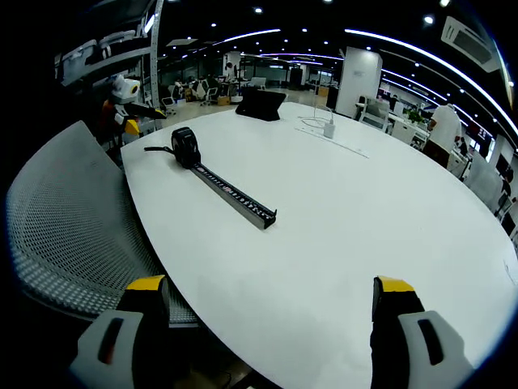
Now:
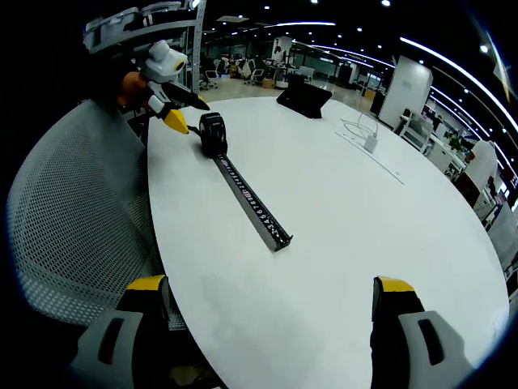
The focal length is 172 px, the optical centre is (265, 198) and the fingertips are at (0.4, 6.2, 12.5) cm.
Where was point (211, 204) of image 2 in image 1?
[197, 205]
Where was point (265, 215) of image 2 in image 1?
[247, 201]
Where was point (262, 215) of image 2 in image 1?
[245, 202]
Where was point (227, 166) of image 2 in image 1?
[204, 171]
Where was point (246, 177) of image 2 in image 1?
[223, 177]
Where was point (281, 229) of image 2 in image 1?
[264, 209]
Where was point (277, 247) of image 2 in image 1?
[265, 224]
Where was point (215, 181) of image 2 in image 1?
[196, 187]
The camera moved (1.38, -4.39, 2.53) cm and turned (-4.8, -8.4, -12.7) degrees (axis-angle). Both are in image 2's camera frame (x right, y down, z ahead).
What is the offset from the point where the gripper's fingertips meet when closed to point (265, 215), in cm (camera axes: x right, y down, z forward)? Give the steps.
Same point in image 1: (247, 201)
Lens distortion: small
With the camera's turn undone = (247, 201) rotated by (4.8, 8.4, 12.7) degrees = (273, 185)
Parallax in y = 185 - 215 = -30 px
Pixels from centre = 185 - 198 = -13 px
Depth = (focal length × move down - pixels from centre × move ahead) / parallax = (172 × (-4.39) - (-13) × 2.53) / (-30) = (-755.08 - (-32.89)) / (-30) = -722.19 / (-30) = 24.1 cm
Right of the camera = (x - centre x) × depth / focal length = (265 - 265) × 24.1 / 172 = 0.0 cm
Down from the camera = (y - centre y) × depth / focal length = (215 - 198) × 24.1 / 172 = 2.4 cm
Offset = (right, down, depth) - fingertips = (0.0, 2.4, 24.1) - (0.4, 6.2, 12.5) = (-0.4, -3.8, 11.6) cm
Between the fingers? no
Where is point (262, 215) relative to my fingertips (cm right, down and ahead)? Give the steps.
Same point in image 1: (245, 202)
Lens distortion: small
With the camera's turn undone = (245, 202) rotated by (4.8, 8.4, 12.7) degrees = (271, 186)
Parallax in y = 186 - 215 = -29 px
Pixels from centre = 186 - 198 = -12 px
Depth = (focal length × move down - pixels from centre × move ahead) / parallax = (172 × (-4.39) - (-12) × 2.53) / (-29) = (-755.08 - (-30.36)) / (-29) = -724.72 / (-29) = 25.0 cm
Right of the camera = (x - centre x) × depth / focal length = (262 - 265) × 25.0 / 172 = -0.4 cm
Down from the camera = (y - centre y) × depth / focal length = (215 - 198) × 25.0 / 172 = 2.5 cm
Offset = (right, down, depth) - fingertips = (-0.4, 2.5, 25.0) - (0.4, 6.2, 12.5) = (-0.8, -3.7, 12.5) cm
Between the fingers? no
